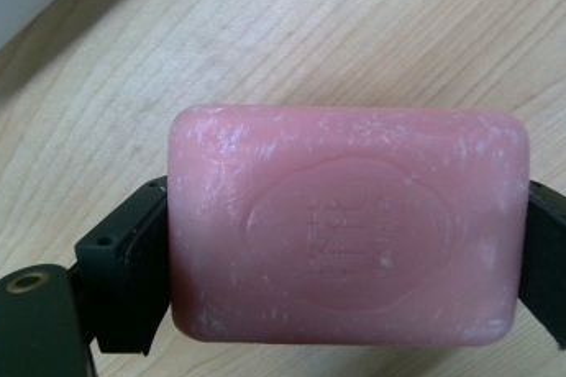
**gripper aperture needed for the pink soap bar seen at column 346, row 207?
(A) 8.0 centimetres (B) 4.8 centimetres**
B

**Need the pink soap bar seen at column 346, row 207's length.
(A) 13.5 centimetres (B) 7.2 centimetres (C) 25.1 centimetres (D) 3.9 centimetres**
B

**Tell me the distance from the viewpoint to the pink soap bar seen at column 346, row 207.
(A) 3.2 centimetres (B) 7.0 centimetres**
B

